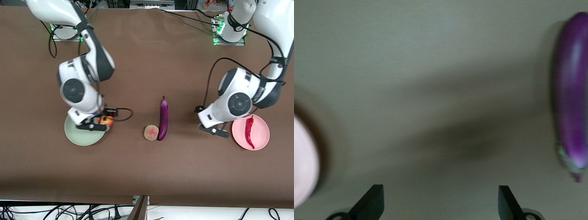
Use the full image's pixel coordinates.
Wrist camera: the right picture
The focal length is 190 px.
fingers to the eggplant near column 573, row 94 how far
Tell me briefly. Answer: About 208 mm from the eggplant near column 573, row 94.
